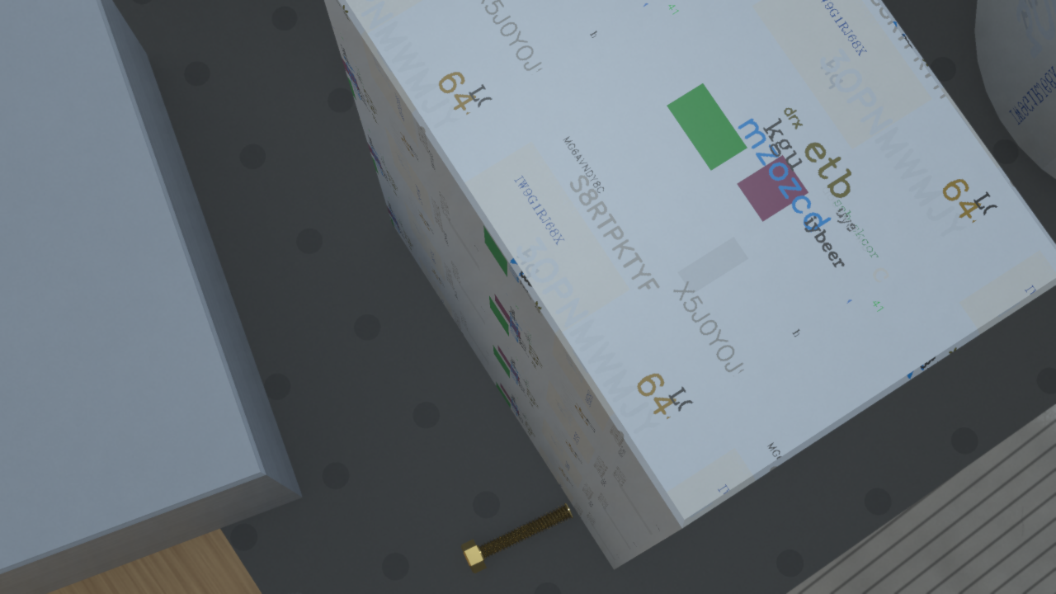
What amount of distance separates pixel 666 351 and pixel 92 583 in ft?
0.669

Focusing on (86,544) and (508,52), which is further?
(86,544)

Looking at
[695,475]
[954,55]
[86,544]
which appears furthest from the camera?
[954,55]

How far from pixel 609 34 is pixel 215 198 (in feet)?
0.607

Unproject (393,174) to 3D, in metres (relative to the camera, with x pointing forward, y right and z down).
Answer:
(0.324, -0.026, -0.023)

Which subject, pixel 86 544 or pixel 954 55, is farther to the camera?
pixel 954 55

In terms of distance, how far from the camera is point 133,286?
1.114 feet

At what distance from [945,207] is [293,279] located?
20.0 cm

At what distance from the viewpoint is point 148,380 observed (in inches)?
13.23

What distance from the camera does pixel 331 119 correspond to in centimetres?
40.9

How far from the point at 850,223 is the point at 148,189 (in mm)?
162

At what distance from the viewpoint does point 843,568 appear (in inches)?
41.25

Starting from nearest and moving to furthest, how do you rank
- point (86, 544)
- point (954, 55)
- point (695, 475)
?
1. point (695, 475)
2. point (86, 544)
3. point (954, 55)

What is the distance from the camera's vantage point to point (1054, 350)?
399mm

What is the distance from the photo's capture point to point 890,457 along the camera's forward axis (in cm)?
39.4

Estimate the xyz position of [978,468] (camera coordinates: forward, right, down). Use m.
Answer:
(1.060, 0.280, 0.107)

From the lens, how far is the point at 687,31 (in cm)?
24.2

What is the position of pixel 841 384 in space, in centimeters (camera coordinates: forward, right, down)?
(23.2, 4.3, 1.2)

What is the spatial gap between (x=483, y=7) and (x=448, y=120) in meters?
0.018

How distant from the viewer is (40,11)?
13.80 inches

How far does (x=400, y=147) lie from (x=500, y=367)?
84mm

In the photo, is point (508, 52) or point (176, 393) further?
point (176, 393)

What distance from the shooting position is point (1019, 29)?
0.375 meters
